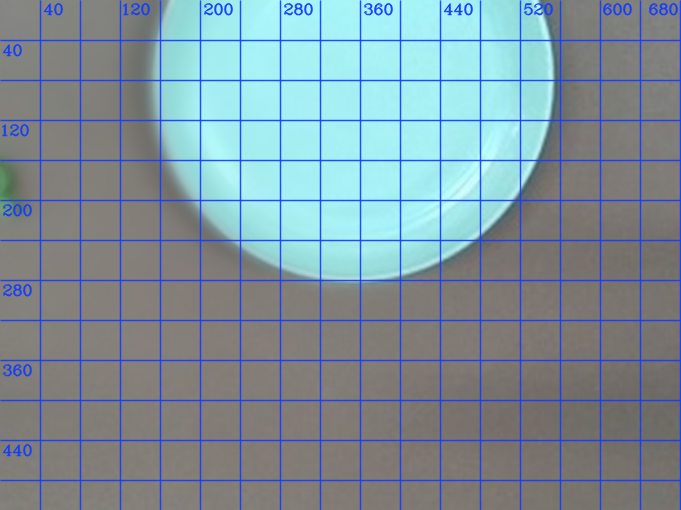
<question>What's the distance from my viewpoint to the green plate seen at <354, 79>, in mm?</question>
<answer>around 511 mm</answer>
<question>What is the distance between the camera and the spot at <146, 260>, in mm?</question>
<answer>around 541 mm</answer>
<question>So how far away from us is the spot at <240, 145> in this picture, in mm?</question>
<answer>around 518 mm</answer>
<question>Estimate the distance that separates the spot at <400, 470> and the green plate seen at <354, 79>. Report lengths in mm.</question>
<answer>around 228 mm</answer>
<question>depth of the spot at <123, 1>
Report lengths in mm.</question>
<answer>around 505 mm</answer>
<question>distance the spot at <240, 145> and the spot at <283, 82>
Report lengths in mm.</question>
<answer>around 40 mm</answer>
